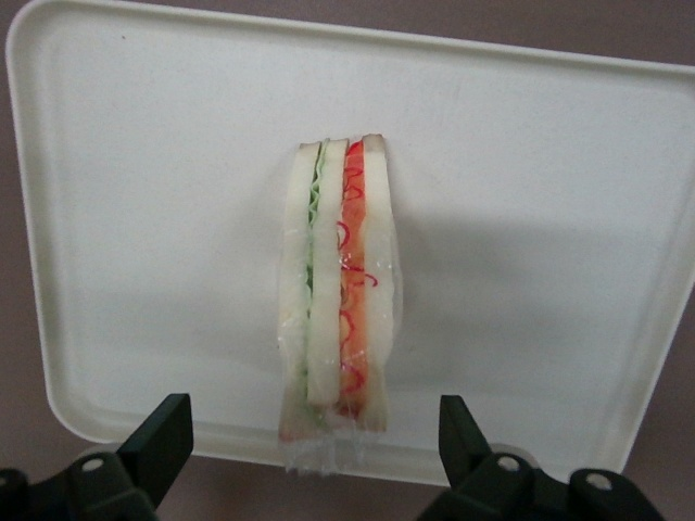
To bring the tool in line with the tray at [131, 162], nudge it left.
The remaining forward travel before the fingers are even with the tray is 0.093 m.
Before approaching the sandwich, the arm must first move 0.006 m to the right and 0.039 m up.
